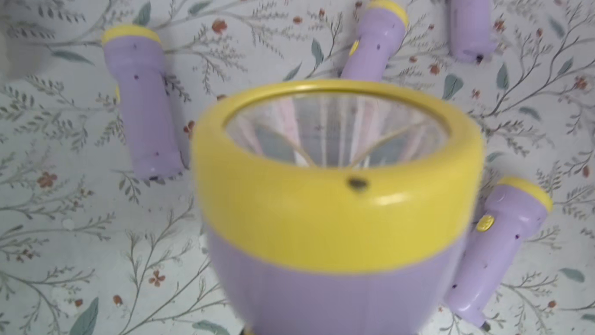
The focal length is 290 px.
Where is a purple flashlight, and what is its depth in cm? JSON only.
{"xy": [133, 53], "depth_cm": 23.4}
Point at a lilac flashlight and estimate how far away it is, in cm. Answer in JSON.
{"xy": [474, 44], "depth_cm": 28.3}
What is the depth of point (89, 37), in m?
0.276
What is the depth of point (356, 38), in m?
0.297
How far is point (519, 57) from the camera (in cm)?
30.9
